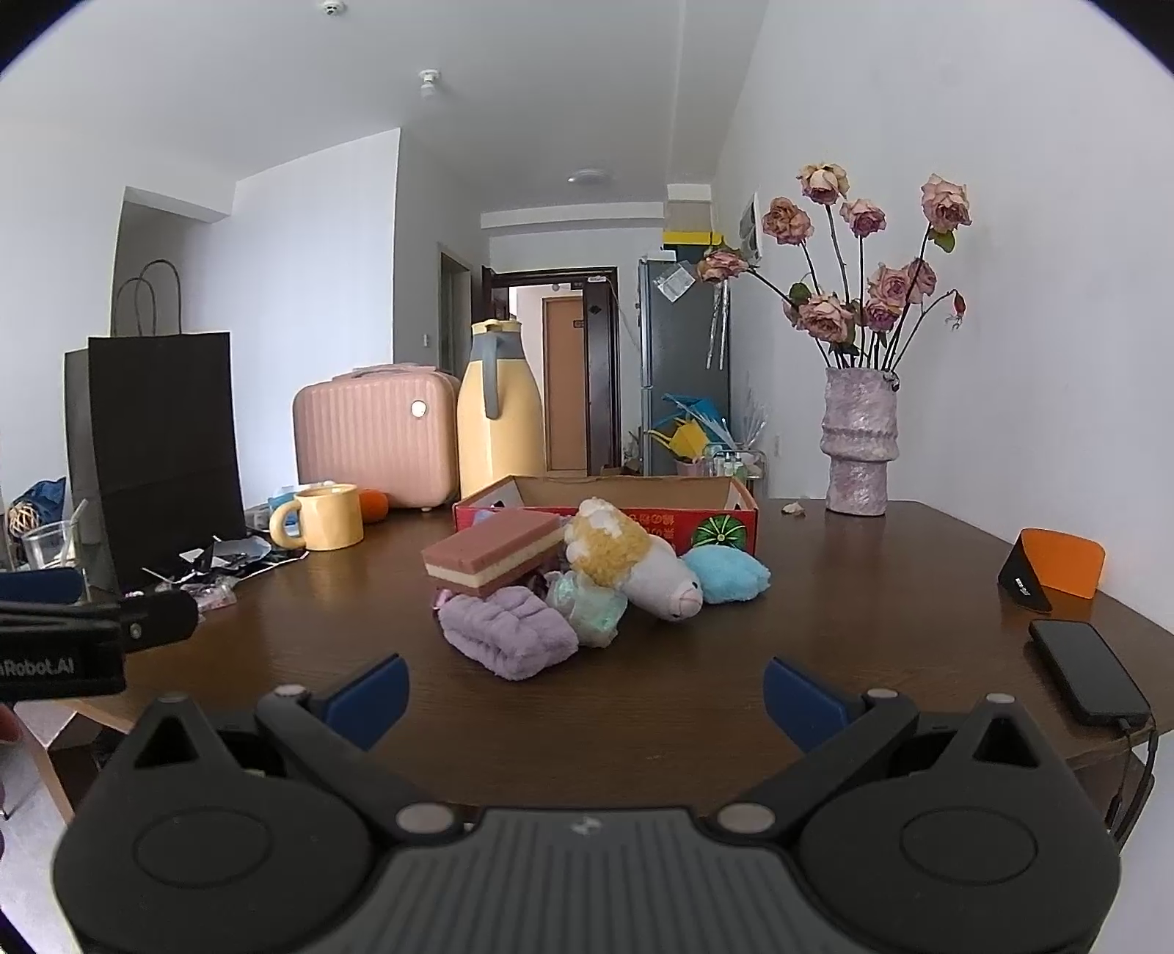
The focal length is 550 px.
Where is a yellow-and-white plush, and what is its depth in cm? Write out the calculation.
Location: (609, 548)
Endpoints: (570, 521), (699, 608)
Span in pixels = √((699 - 570)² + (608 - 521)²) = 156 px
Physical span ≈ 12.2 cm
Depth = focal length · physical span / span in pixels = 550 · 12.2 / 156 = 43.0 cm
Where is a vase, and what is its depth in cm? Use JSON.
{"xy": [858, 442], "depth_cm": 78.4}
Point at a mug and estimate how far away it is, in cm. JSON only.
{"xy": [328, 511], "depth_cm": 67.7}
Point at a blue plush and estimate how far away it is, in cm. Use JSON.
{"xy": [731, 574], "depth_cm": 48.3}
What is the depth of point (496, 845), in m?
0.051
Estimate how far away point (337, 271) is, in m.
2.787
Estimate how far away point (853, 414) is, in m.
0.778
